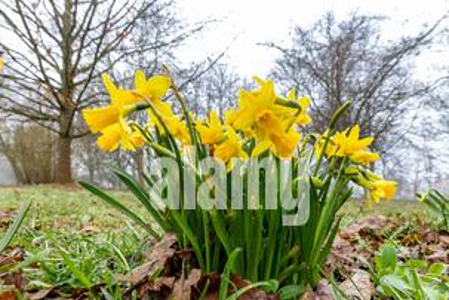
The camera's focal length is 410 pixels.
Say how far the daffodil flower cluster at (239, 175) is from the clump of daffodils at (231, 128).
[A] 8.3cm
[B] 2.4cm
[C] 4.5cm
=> [C]
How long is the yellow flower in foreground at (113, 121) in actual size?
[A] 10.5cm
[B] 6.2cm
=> [B]
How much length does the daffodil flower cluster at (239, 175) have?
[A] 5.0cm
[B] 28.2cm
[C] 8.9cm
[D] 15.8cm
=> [B]
